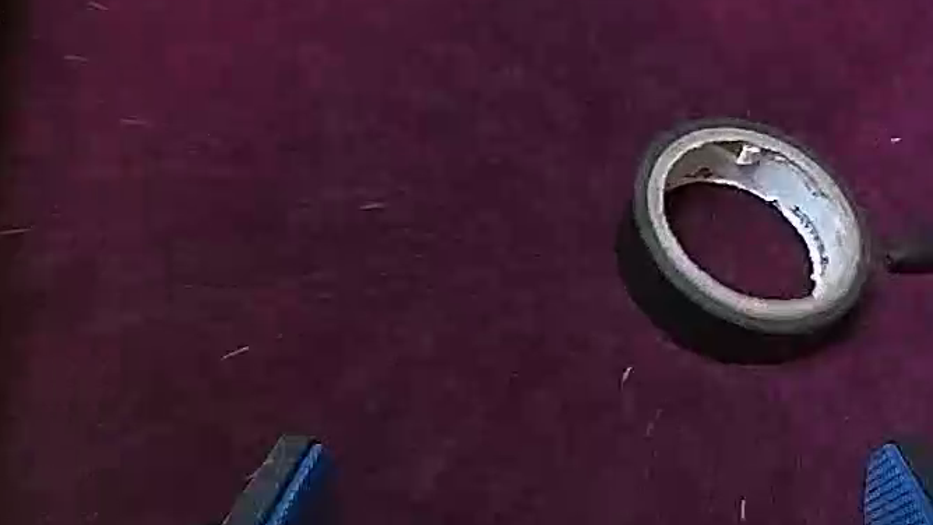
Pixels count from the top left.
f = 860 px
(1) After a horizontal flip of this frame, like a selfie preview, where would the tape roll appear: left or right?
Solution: Left
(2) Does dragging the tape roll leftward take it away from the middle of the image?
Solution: No
